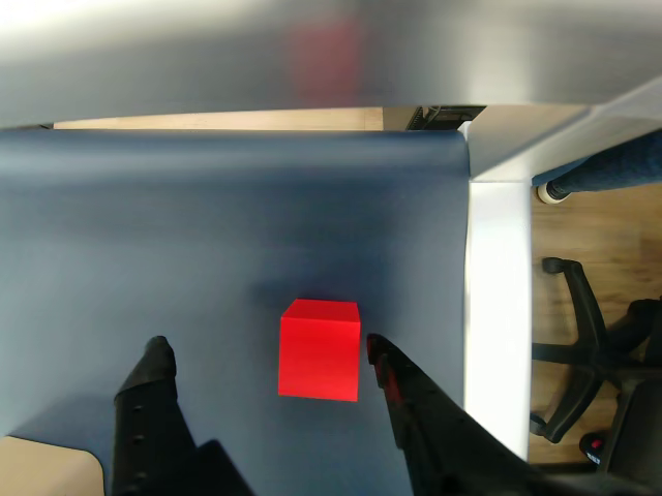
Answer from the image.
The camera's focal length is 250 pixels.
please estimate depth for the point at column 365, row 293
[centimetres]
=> It's 16.7 centimetres away.
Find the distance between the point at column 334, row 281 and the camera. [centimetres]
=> Somewhere near 16.7 centimetres.
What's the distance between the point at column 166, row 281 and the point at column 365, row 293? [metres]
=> Around 0.132 metres, point to point.
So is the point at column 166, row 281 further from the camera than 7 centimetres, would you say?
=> yes
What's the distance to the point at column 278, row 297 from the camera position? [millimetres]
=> The depth is 167 millimetres.
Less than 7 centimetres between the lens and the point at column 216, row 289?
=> no
